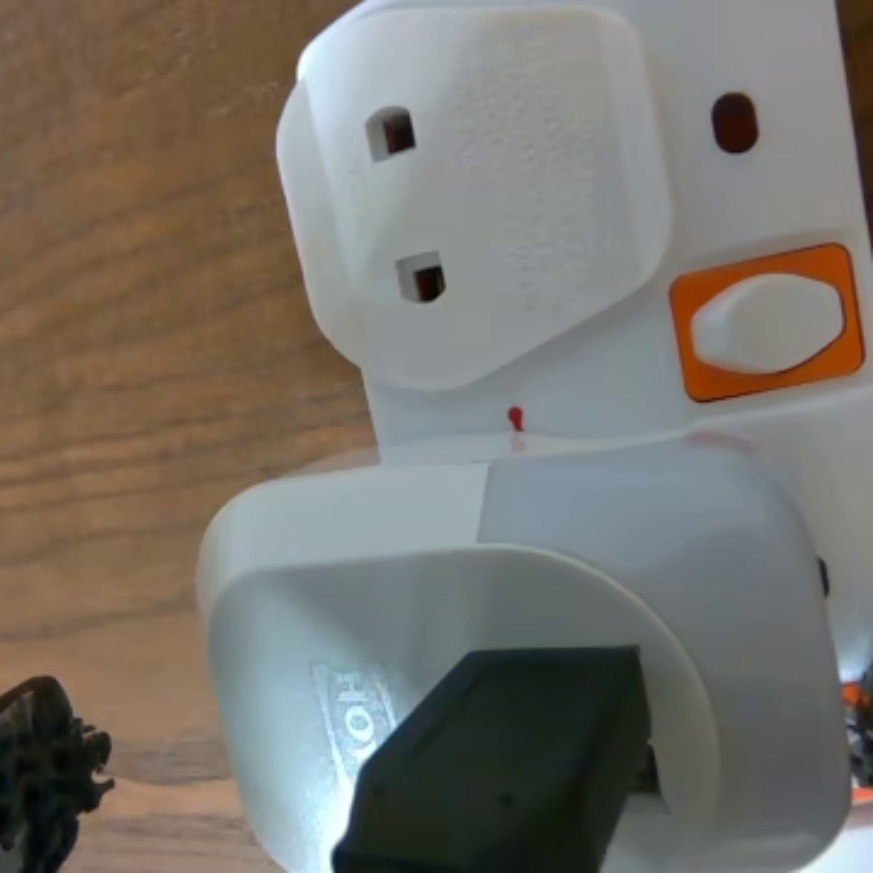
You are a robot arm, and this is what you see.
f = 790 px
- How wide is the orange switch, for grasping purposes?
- Close to 0.6 in.
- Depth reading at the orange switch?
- Maybe 3.7 in.
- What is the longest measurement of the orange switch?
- Approximately 0.9 in.
